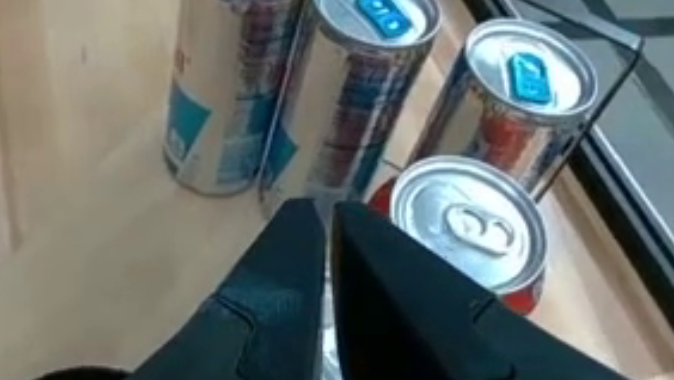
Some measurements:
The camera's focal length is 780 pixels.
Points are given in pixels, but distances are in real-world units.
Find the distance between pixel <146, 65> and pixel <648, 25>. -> around 1973 millimeters
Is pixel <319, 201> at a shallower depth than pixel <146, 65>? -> yes
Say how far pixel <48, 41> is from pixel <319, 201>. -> around 244 millimeters
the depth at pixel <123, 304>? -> around 349 millimeters
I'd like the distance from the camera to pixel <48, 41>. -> around 490 millimeters
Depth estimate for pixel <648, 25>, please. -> around 2171 millimeters
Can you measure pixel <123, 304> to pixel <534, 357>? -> around 306 millimeters
